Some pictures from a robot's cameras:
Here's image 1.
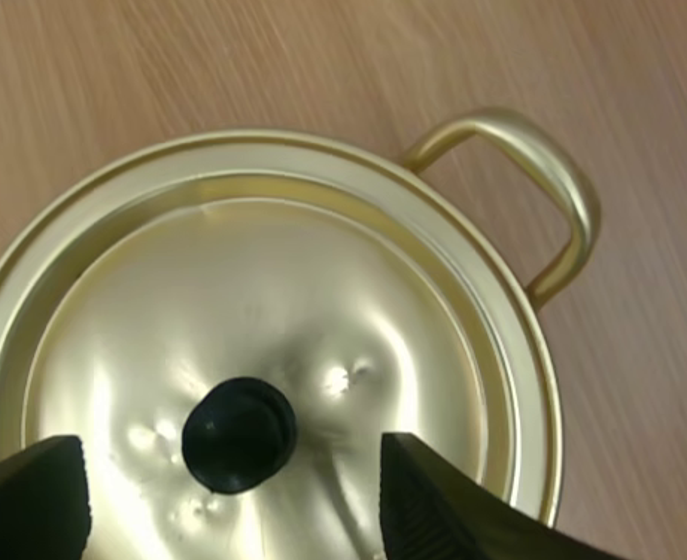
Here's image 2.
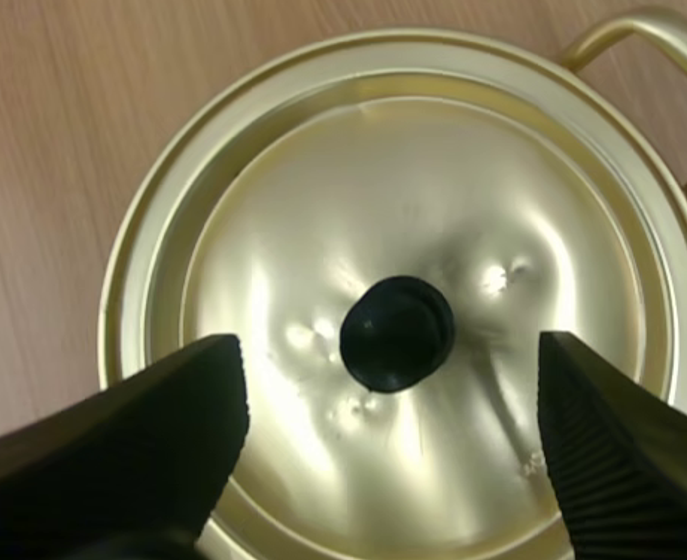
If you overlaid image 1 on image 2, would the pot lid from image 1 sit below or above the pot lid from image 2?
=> below
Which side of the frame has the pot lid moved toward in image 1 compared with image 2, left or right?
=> left
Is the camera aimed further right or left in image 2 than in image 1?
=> left
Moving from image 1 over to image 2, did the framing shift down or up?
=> down
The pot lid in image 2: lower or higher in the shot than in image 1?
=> higher
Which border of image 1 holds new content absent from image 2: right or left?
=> right
